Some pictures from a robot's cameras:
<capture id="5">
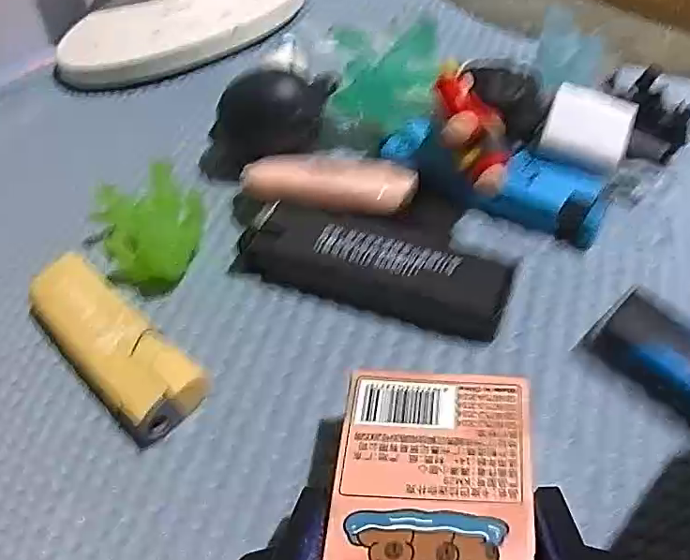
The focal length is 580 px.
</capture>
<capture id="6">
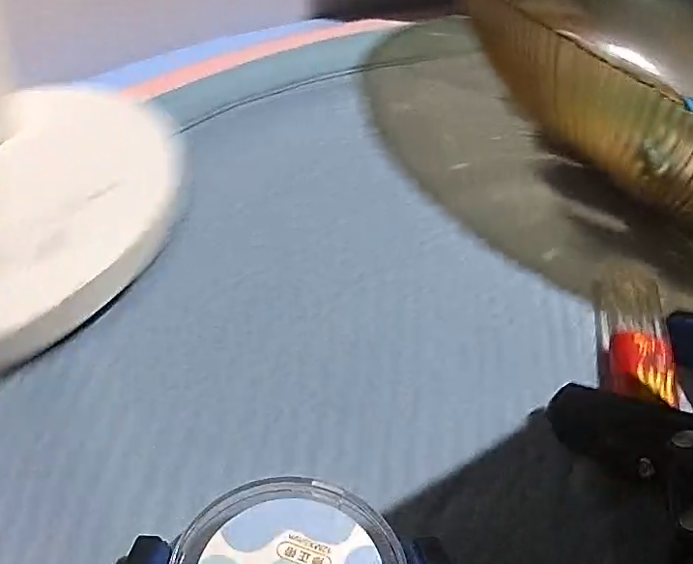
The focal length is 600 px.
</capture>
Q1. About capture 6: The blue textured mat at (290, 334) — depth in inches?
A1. 6.4

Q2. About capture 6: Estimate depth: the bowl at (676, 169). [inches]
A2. 7.0

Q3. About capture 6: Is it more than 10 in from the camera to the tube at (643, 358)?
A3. no

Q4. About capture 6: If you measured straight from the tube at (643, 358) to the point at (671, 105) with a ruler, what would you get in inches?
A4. 3.1

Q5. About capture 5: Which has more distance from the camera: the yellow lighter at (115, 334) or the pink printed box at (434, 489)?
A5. yellow lighter

